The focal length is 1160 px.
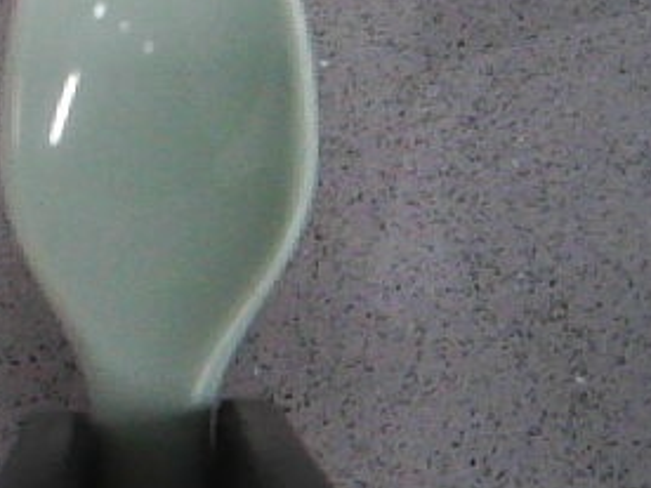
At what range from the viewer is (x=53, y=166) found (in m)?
0.13

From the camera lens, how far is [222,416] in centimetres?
11.4

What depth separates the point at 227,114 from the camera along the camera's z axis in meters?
0.14

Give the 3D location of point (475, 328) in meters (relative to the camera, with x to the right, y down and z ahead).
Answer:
(0.048, 0.027, 0.394)

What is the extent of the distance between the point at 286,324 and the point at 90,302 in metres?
0.26

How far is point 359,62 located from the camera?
0.44 metres

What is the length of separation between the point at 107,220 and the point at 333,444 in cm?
24.9

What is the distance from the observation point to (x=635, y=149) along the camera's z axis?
0.43 m

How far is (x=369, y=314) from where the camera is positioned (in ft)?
1.28

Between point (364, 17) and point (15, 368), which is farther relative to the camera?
point (364, 17)

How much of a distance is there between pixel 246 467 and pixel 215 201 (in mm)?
39

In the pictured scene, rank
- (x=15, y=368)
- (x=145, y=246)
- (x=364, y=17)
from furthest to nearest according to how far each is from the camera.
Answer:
(x=364, y=17) → (x=15, y=368) → (x=145, y=246)

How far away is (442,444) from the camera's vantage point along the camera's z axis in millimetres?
374

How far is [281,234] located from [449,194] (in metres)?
0.30

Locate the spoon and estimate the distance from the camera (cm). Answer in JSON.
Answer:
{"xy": [161, 128], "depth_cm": 13.5}

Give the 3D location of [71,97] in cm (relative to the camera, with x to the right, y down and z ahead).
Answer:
(-3.0, -1.7, 13.4)

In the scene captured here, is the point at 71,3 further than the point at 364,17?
No

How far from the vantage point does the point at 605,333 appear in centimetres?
40.0
